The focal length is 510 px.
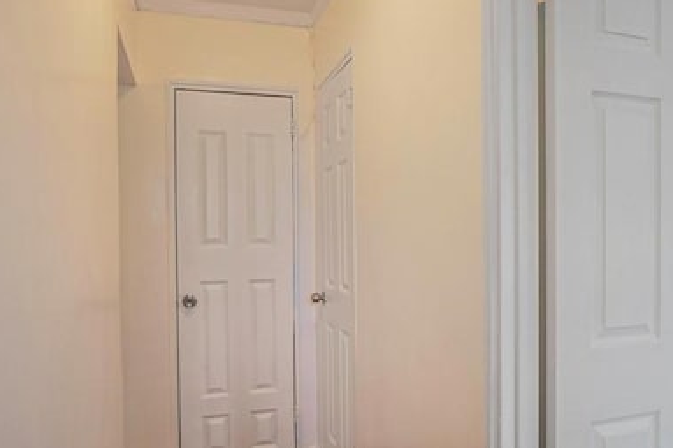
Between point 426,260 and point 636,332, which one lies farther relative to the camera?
point 426,260

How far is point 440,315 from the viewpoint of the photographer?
1427 millimetres

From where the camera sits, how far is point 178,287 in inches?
108

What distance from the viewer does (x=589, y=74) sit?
1175 mm

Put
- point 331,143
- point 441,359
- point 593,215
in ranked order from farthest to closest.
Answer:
point 331,143, point 441,359, point 593,215

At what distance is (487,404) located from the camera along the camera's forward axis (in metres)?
1.17

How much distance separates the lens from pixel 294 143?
9.54ft

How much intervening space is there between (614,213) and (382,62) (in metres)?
1.01

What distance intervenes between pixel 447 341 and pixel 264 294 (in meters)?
1.63

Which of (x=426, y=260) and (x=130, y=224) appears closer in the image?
(x=426, y=260)

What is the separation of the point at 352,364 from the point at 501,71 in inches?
61.0

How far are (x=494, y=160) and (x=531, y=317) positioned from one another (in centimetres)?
38

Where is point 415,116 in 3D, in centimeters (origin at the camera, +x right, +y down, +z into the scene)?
(26, -34, 161)

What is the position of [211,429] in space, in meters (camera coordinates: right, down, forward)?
(-0.66, 1.12, 2.78)

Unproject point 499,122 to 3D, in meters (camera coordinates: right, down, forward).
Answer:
(0.38, -0.23, 1.14)

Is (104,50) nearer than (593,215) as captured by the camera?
No

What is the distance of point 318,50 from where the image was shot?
9.03ft

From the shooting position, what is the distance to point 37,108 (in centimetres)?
91

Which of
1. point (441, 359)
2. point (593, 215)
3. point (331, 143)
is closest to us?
point (593, 215)

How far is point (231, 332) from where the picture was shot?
282 cm

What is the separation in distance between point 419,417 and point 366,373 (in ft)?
1.72

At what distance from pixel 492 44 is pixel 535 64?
11 cm

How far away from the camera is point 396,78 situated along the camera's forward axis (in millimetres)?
1738
